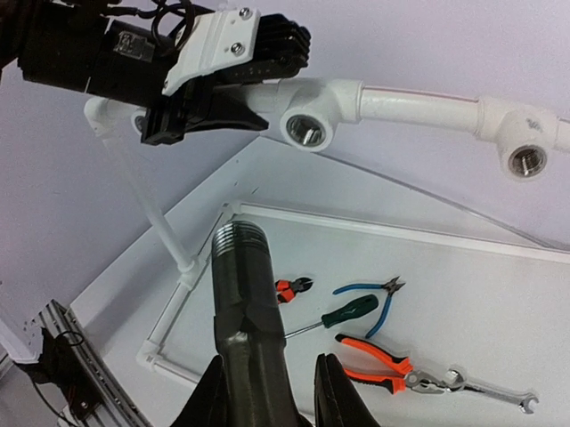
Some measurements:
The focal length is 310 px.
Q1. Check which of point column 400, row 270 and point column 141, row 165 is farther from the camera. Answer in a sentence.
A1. It's point column 141, row 165.

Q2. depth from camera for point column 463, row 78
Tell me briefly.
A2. About 43.8 cm.

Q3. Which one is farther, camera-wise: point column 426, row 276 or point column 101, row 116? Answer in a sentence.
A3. Point column 426, row 276 is the farther one.

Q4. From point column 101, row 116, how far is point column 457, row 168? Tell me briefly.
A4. 64.5 cm

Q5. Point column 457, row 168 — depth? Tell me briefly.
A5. Maybe 57.1 cm.

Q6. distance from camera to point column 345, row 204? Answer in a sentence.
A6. Point column 345, row 204 sits about 66.7 cm away.

